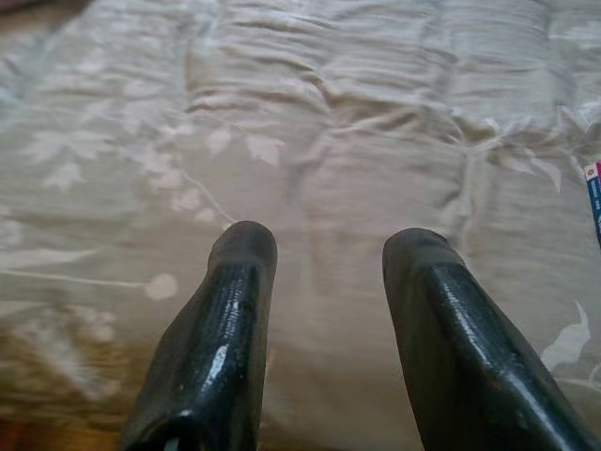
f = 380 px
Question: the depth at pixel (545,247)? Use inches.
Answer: around 13 inches

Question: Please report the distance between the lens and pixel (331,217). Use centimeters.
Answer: around 33 centimeters

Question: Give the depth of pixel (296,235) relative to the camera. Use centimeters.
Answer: around 32 centimeters

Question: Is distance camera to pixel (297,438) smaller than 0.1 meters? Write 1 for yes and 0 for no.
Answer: 0

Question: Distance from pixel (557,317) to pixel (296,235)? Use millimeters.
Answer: around 219 millimeters

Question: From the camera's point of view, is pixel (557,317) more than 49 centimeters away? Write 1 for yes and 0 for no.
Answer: 0

